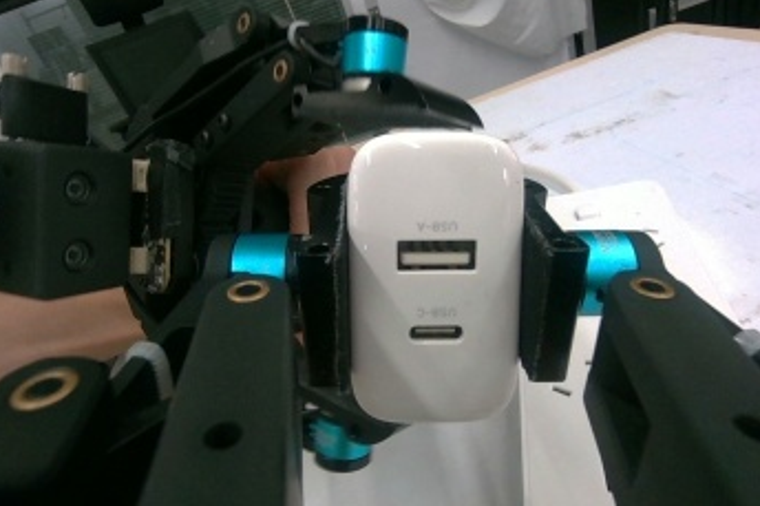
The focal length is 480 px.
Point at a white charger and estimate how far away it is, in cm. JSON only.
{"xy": [434, 213], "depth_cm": 9.4}
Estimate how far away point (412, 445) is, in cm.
22.3
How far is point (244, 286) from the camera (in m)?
0.078
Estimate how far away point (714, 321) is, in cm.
6.8
